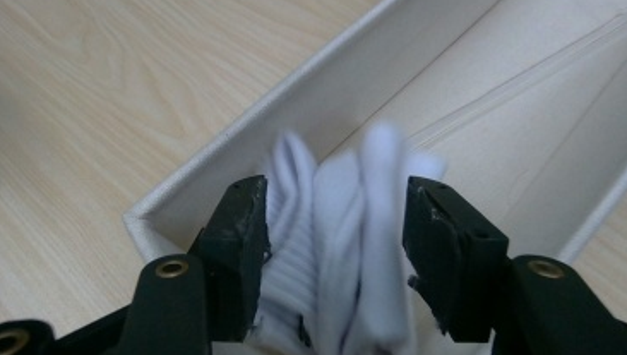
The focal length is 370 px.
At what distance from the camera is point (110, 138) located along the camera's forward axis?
23.2 centimetres

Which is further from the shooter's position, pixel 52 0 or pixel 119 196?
pixel 52 0

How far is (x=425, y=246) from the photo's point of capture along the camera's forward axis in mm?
87

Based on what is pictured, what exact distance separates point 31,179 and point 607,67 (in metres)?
0.382

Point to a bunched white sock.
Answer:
(345, 261)

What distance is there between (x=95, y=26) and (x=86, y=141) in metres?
0.095

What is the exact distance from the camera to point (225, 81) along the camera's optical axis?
0.824 feet

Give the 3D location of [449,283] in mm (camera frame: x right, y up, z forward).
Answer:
(28, -22, 76)

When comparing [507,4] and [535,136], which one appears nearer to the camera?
[535,136]

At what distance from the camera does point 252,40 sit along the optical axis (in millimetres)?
265

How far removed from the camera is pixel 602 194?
0.119 m

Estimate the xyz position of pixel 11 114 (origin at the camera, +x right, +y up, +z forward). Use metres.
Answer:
(-0.198, 0.042, 0.237)

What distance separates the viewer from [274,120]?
0.446ft

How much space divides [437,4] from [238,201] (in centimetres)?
15.7

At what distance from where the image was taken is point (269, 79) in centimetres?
25.3

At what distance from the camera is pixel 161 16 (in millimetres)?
272

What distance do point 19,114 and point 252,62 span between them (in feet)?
0.512
